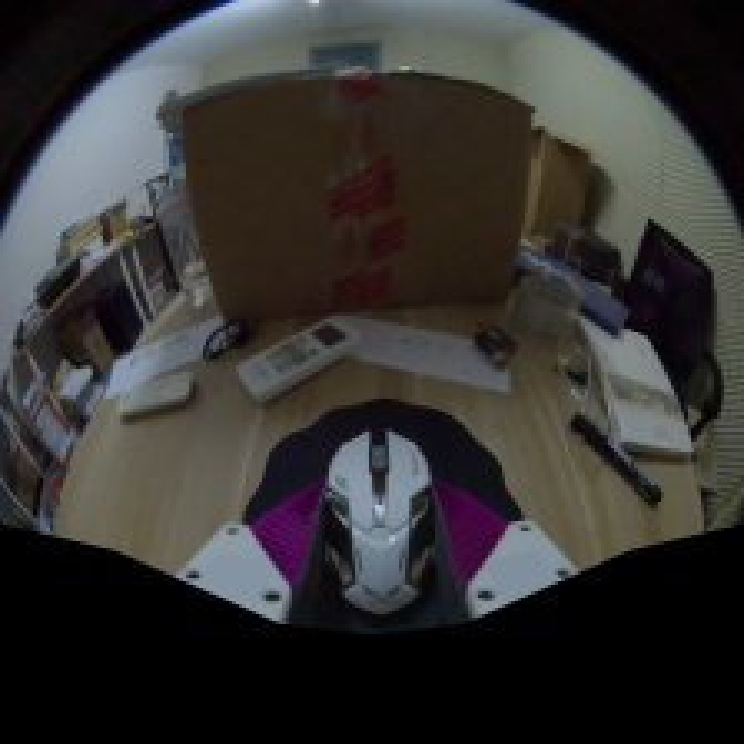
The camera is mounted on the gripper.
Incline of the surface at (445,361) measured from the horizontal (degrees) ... 2°
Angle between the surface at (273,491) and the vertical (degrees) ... 90°
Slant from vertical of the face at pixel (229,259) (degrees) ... 1°
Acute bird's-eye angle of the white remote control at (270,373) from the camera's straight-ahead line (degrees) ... 52°
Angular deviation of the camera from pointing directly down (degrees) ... 46°
